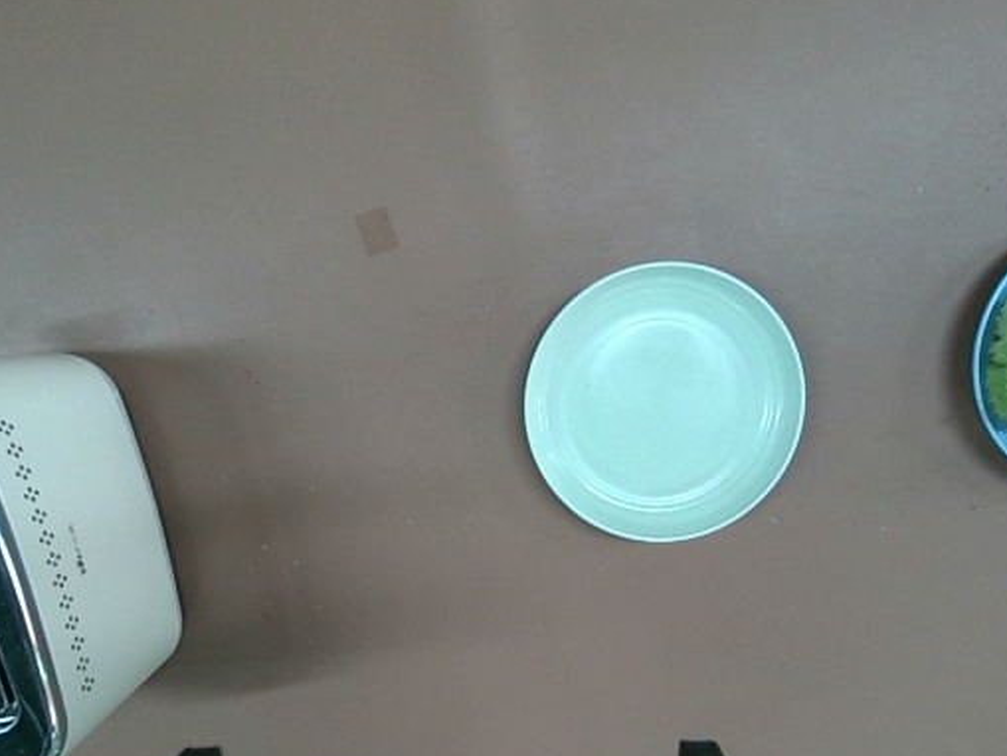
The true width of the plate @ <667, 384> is 7.8 inches.
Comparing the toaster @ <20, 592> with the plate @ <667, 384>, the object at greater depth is the plate.
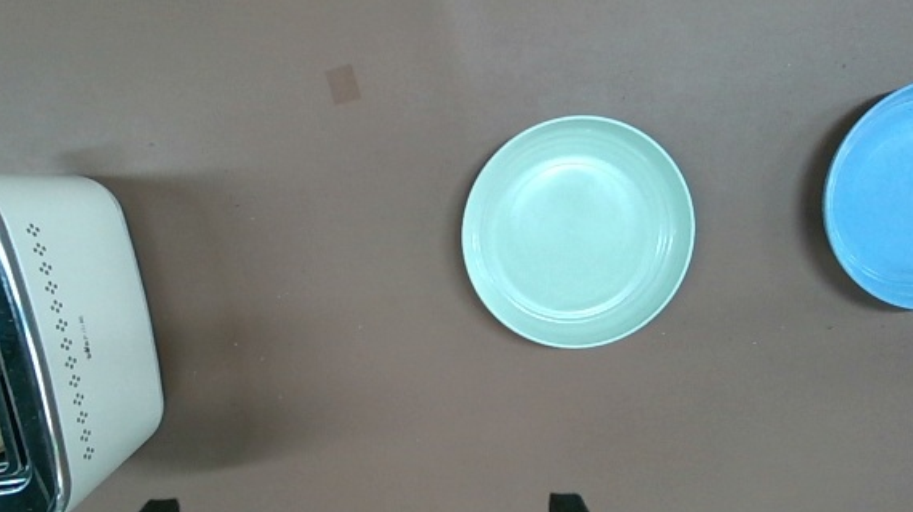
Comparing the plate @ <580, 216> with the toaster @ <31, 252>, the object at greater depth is the plate.
